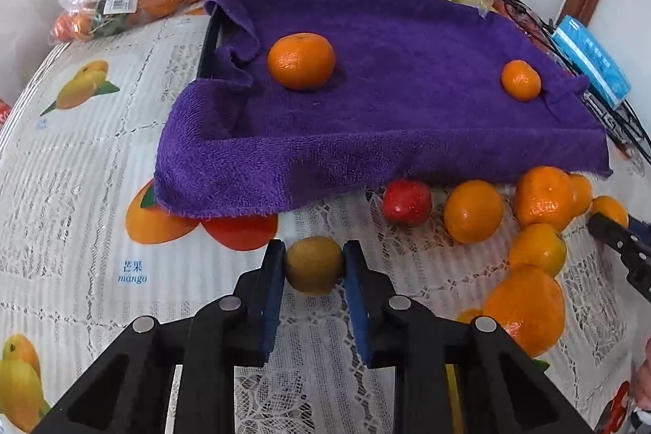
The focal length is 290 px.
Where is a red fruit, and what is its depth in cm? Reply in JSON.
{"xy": [406, 202], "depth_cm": 12.5}
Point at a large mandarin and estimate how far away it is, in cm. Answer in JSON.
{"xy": [301, 61], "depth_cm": 16.0}
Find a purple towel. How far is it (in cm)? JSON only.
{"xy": [365, 112], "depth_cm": 17.6}
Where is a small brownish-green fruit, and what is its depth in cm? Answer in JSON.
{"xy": [313, 266], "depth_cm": 10.7}
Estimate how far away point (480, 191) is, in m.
0.12
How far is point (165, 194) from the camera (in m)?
0.12
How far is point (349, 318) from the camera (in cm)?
11.2
